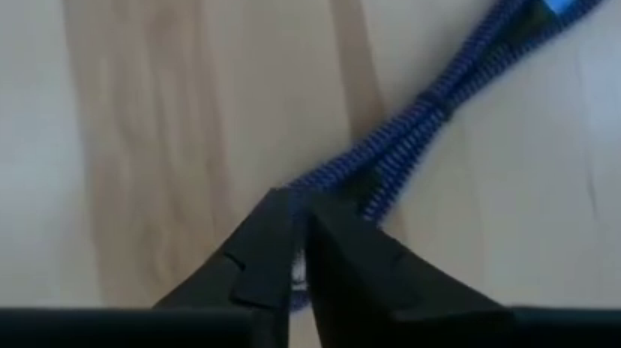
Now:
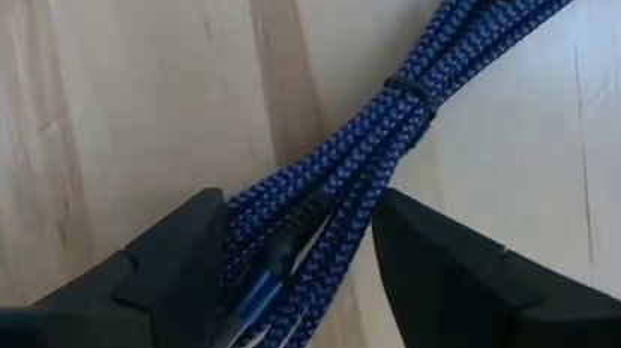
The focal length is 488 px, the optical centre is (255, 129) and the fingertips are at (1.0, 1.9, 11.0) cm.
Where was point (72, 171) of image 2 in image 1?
[217, 141]
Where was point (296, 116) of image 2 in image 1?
[364, 100]
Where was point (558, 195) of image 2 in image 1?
[567, 172]
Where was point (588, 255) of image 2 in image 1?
[596, 219]
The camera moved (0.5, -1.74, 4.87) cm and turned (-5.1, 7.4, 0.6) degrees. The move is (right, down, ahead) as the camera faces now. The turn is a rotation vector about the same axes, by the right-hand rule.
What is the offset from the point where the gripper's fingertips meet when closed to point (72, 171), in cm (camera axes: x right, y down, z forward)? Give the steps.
Match in image 1: (217, 141)
Lens distortion: small
Corrected for the turn = (217, 141) rotated by (5.1, -7.4, -0.6) degrees = (152, 98)
Parallax in x = 152 - 72 = 80 px
Pixels from centre = 152 - 255 = -103 px
Depth = (focal length * move right - pixels from centre * move ahead) / parallax = (488 * 0.5 - (-103) * 4.87) / 80 = (244 - (-501.61)) / 80 = 745.61 / 80 = 9.3 cm
Right of the camera = (x - centre x) * depth / focal length = (72 - 255) * 9.3 / 488 = -3.5 cm
Down from the camera = (y - centre y) * depth / focal length = (171 - 129) * 9.3 / 488 = 0.8 cm
From the fingertips = (right, down, depth) - fingertips = (-3.5, 0.8, 9.3) - (1.0, 1.9, 11.0) = (-4.5, -1.1, -1.7) cm
Between the fingers? maybe
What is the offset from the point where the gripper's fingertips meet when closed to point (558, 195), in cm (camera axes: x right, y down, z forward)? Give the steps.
Match in image 1: (567, 172)
Lens distortion: small
Corrected for the turn = (567, 172) rotated by (5.1, -7.4, -0.6) degrees = (484, 124)
Parallax in x = 484 - 558 = -74 px
Pixels from centre = 484 - 255 = 229 px
Depth = (focal length * move right - pixels from centre * move ahead) / parallax = (488 * 0.5 - 229 * 4.87) / (-74) = (244 - 1115.23) / (-74) = -871.23 / (-74) = 11.8 cm
Right of the camera = (x - centre x) * depth / focal length = (558 - 255) * 11.8 / 488 = 7.3 cm
Down from the camera = (y - centre y) * depth / focal length = (195 - 129) * 11.8 / 488 = 1.6 cm
From the fingertips = (right, down, depth) - fingertips = (7.3, 1.6, 11.8) - (1.0, 1.9, 11.0) = (6.3, -0.3, 0.8) cm
Between the fingers? no
